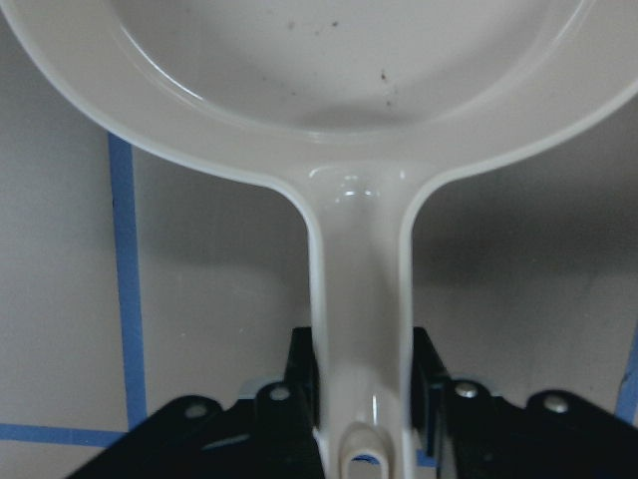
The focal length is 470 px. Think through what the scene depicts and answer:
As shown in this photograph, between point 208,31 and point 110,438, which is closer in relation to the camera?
point 208,31

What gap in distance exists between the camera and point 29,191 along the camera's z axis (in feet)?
0.675

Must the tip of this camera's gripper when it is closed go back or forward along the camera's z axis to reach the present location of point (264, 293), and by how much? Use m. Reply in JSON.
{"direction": "forward", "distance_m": 0.057}

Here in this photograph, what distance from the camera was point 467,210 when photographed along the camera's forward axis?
0.670ft

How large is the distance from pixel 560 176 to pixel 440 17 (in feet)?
0.276

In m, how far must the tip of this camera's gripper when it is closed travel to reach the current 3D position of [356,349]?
0.002

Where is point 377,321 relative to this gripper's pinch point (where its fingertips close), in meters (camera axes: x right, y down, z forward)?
(0.006, -0.010, 0.001)

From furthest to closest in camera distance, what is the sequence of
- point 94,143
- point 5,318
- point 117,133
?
point 5,318 > point 94,143 > point 117,133

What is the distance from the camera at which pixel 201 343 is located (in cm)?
22.3

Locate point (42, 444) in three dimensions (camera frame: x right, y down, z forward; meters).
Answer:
(-0.146, 0.106, 0.238)

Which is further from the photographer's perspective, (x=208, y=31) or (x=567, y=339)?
(x=567, y=339)

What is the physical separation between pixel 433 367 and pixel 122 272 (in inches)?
6.03

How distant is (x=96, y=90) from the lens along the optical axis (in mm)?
158

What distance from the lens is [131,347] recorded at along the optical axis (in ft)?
0.734

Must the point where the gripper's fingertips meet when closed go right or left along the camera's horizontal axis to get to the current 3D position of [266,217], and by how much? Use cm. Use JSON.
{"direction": "left", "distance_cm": 3.8}

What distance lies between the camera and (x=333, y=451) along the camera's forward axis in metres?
0.151

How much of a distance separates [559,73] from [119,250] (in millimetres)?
197

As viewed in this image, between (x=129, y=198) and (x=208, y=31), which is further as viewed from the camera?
(x=129, y=198)

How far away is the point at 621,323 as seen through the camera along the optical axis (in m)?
0.216

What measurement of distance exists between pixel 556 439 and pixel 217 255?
0.154 metres

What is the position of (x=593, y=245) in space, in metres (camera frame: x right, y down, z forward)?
(0.119, 0.003, 0.207)

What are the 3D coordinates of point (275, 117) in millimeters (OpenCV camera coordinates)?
(-21, -50, 193)

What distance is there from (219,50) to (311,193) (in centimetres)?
7.5

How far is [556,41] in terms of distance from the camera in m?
0.179

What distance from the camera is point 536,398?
106 mm

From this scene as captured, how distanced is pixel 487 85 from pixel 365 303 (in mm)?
102

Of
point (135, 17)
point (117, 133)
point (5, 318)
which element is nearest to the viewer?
point (117, 133)
